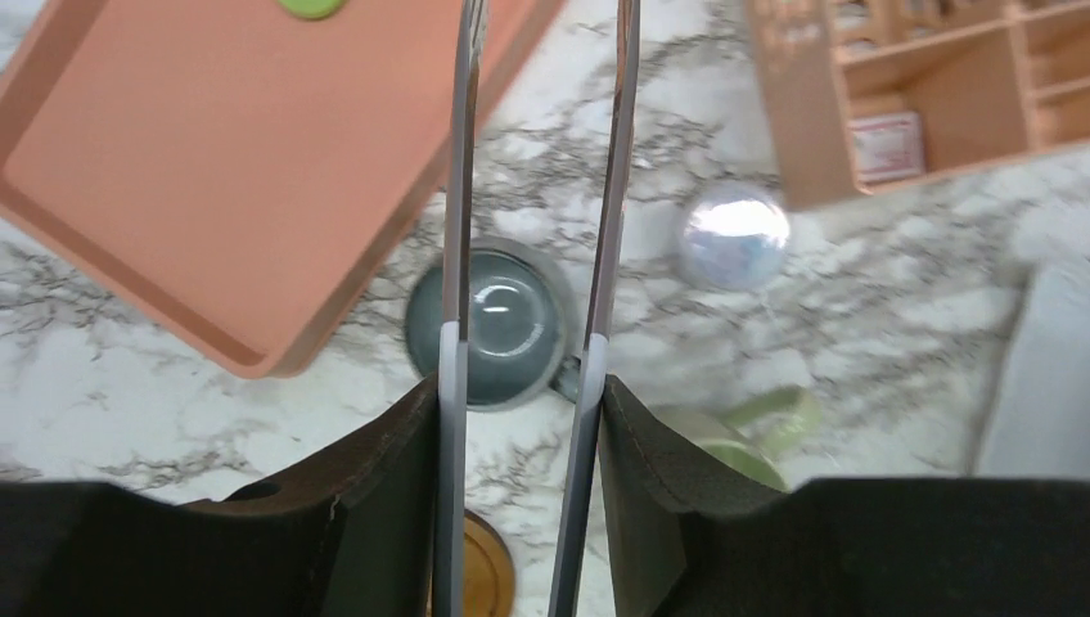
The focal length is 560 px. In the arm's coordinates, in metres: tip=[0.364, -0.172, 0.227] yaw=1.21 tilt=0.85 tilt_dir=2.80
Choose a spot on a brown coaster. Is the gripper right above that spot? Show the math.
Brown coaster: at (490, 566)
Going straight down, the gripper lands at: (539, 346)
Error right in the image ≈ -0.035 m
Error up in the image ≈ -0.149 m
Image right, in the arm's axes = (cos(yaw), sin(yaw)) = (cos(1.21), sin(1.21)) = (0.353, 0.936)
Image up, in the arm's axes = (-sin(yaw), cos(yaw)) = (-0.936, 0.353)
Move = error right × image right + error up × image up = -0.035 × (0.353, 0.936) + (-0.149) × (-0.936, 0.353) = (0.127, -0.085) m
New position = tip + move = (0.364, -0.172) + (0.127, -0.085) = (0.491, -0.257) m
Length of the move = √(0.127² + (-0.085)²) = 0.153 m
Lined up (within 0.02 m)? 0.153 ≥ 0.02, so no
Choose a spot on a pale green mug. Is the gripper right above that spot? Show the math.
Pale green mug: at (710, 429)
Going straight down, the gripper lands at: (539, 346)
Error right in the image ≈ 0.088 m
Error up in the image ≈ -0.045 m
Image right, in the arm's axes = (cos(yaw), sin(yaw)) = (cos(1.21), sin(1.21)) = (0.353, 0.936)
Image up, in the arm's axes = (-sin(yaw), cos(yaw)) = (-0.936, 0.353)
Move = error right × image right + error up × image up = 0.088 × (0.353, 0.936) + (-0.045) × (-0.936, 0.353) = (0.073, 0.066) m
New position = tip + move = (0.364, -0.172) + (0.073, 0.066) = (0.437, -0.106) m
Length of the move = √(0.073² + 0.066²) = 0.098 m
Lined up (within 0.02 m)? 0.098 ≥ 0.02, so no
